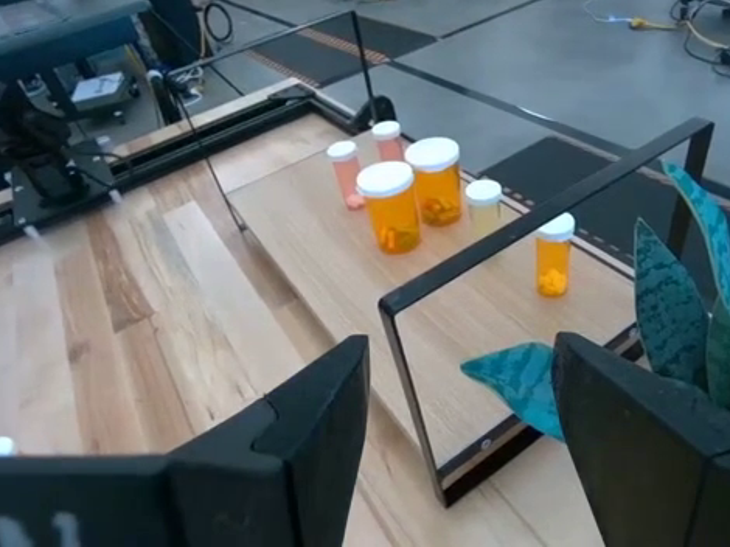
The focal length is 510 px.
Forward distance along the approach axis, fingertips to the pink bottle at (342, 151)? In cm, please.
36.3 cm
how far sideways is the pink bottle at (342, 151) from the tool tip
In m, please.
Left 0.078 m
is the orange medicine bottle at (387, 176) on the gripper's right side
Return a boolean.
False
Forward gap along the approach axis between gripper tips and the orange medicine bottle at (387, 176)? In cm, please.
29.8 cm
